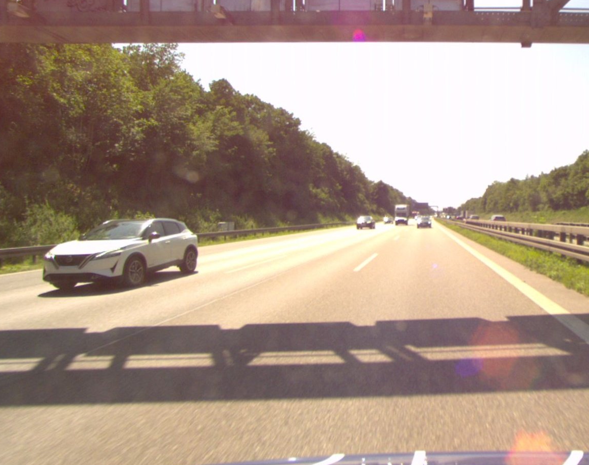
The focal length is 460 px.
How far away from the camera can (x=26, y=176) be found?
30.1m

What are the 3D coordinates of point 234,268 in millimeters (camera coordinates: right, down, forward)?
(-1686, 1209, 16621)

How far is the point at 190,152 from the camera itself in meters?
46.6

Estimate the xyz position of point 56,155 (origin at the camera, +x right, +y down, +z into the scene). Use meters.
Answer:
(-15.39, -5.37, 37.74)

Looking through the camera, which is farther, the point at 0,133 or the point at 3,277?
the point at 0,133

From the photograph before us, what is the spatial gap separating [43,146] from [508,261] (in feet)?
113

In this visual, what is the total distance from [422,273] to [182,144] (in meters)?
37.0

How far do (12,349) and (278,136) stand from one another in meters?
64.9

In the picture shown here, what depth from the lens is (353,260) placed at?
17650mm

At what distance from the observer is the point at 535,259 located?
12.2 meters

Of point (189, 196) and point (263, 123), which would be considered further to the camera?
point (263, 123)

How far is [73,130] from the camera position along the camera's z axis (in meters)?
38.1

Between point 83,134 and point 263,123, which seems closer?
point 83,134

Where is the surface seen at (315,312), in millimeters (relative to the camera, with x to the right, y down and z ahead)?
(480, 1411, 8411)

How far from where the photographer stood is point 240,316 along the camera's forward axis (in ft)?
28.0

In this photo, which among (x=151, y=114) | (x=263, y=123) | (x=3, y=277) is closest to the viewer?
(x=3, y=277)

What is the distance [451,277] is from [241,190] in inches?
2071

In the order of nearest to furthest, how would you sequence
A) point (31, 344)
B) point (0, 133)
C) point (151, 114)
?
point (31, 344)
point (0, 133)
point (151, 114)

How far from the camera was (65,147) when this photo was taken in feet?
119

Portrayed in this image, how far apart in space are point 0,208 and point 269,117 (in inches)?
1857

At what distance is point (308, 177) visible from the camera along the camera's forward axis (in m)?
79.3

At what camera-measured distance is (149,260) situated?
1301cm

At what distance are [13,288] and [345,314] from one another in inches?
411
